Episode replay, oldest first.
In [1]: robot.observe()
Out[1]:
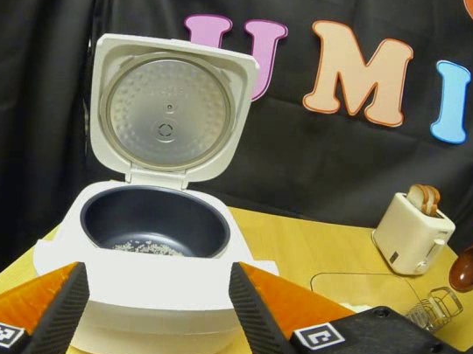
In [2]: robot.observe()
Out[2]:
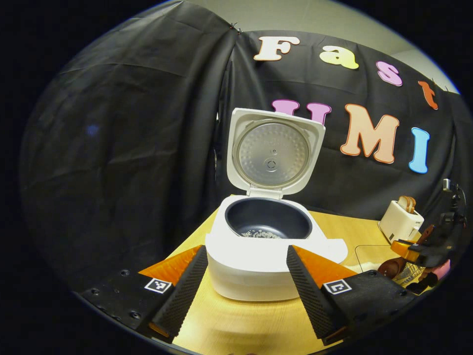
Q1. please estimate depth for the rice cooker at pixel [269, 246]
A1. 19.0 cm

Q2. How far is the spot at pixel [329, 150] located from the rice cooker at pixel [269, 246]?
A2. 69.8 cm

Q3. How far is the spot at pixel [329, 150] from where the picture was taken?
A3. 68.3 cm

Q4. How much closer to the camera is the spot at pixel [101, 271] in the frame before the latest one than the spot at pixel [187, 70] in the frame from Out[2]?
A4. 32.6 cm

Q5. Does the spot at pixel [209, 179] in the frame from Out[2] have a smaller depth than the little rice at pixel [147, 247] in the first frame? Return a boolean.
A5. False

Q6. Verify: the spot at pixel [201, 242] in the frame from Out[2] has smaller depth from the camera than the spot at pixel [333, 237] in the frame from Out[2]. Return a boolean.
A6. True

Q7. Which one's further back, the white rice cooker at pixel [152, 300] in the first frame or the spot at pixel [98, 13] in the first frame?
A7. The spot at pixel [98, 13] in the first frame

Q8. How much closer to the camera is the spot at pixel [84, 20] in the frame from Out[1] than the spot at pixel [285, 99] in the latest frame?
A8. 14.4 cm

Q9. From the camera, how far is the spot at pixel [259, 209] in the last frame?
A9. 40.6 cm

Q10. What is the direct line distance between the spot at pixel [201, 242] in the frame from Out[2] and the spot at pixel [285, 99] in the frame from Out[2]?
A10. 83.5 cm

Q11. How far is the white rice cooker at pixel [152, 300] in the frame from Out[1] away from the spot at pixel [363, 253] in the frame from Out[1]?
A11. 66.3 cm

